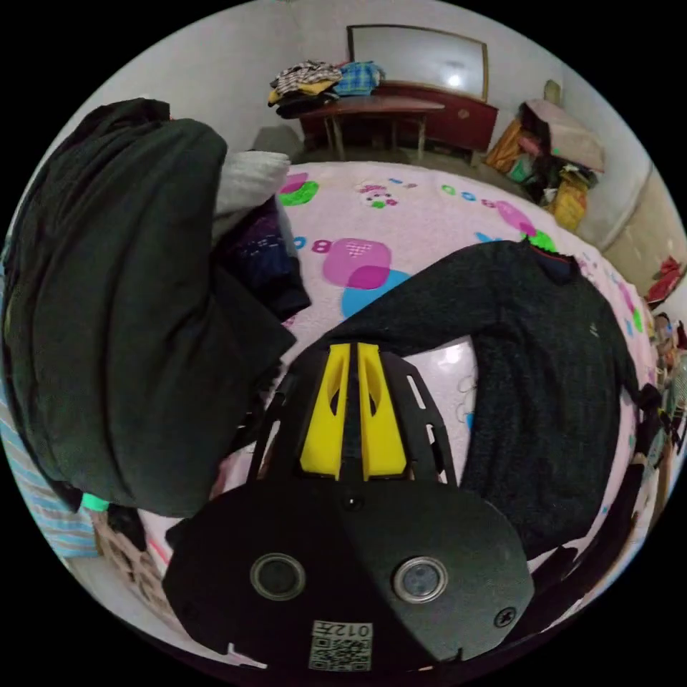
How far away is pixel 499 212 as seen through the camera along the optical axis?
0.42 m

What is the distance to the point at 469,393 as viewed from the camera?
0.30 metres

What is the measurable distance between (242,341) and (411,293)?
11.44 inches

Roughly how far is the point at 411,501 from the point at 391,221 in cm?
55.0

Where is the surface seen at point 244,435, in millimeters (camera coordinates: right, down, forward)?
(-159, 132, 272)

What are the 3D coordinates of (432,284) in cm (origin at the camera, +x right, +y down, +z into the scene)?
(16.2, -12.4, 35.2)

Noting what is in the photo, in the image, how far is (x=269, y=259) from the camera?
1.009ft

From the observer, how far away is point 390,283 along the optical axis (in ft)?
1.28

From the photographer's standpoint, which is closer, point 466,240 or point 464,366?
point 464,366

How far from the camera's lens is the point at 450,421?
0.975 ft

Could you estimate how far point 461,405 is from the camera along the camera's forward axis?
0.992 ft

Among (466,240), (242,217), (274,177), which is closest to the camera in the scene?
(274,177)

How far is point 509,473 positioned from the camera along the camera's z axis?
0.24 m

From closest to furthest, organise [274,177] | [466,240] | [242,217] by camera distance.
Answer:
[274,177] < [242,217] < [466,240]

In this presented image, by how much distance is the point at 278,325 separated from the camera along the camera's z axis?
27.0 centimetres

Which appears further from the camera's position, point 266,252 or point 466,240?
point 466,240

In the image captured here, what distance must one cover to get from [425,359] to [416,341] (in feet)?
0.12

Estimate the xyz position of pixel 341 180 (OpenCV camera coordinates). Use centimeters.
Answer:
(-1.8, -55.5, 52.7)

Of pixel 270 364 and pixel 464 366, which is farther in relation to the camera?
pixel 464 366

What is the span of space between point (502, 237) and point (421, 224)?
0.24 meters

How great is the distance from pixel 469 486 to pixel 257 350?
1.292ft

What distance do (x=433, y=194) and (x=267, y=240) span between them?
19.93 inches

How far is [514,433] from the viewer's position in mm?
260
